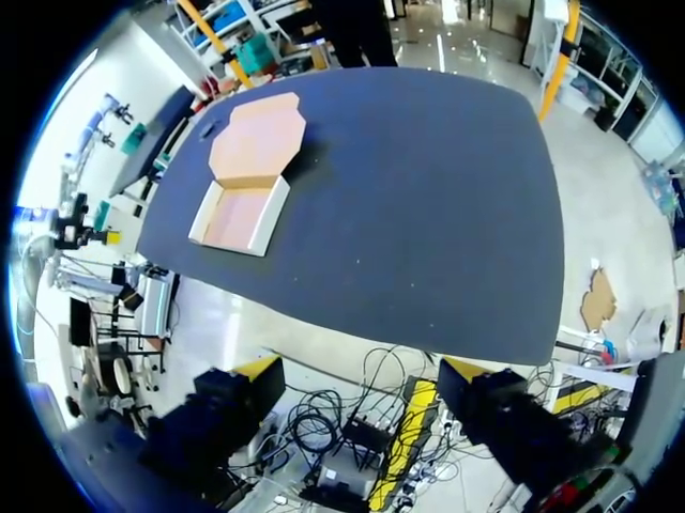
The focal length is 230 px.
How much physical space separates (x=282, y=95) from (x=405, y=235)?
367 mm

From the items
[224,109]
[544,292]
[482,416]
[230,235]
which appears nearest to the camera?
[482,416]

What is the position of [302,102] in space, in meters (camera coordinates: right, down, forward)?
(-0.150, -0.463, 0.457)

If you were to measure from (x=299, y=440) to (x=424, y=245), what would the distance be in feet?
3.55

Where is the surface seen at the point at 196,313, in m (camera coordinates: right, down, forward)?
(-1.167, 0.284, 1.296)

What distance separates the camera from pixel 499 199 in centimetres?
30.7

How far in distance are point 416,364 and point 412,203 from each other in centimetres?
84.0

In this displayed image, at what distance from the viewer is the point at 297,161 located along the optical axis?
401 mm

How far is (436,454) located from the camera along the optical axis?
82.5cm

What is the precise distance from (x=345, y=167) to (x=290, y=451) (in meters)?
1.21

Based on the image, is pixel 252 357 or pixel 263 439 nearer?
pixel 263 439

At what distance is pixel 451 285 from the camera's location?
0.979 feet

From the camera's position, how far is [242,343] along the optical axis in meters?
1.16

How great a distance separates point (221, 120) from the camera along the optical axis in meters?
0.55

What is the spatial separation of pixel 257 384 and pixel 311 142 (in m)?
0.46

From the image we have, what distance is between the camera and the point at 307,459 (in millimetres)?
808

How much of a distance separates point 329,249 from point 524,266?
0.31 m

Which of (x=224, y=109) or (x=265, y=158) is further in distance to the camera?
(x=224, y=109)

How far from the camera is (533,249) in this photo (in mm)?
280

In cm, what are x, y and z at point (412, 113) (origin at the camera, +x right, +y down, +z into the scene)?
(11.6, -34.1, 37.7)

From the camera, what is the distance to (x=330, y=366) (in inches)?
40.45

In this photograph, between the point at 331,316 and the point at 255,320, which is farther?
the point at 255,320

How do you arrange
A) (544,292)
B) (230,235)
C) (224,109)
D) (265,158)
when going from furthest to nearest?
(224,109), (230,235), (265,158), (544,292)
